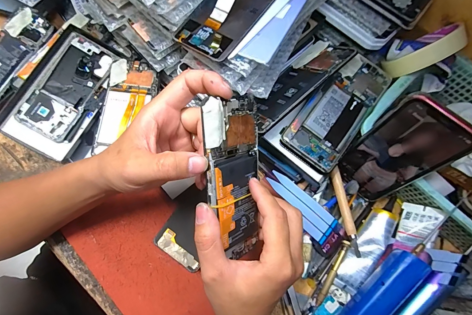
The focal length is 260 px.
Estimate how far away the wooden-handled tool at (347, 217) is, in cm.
34.1
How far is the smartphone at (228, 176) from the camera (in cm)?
24.2
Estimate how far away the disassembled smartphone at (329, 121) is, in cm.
32.9
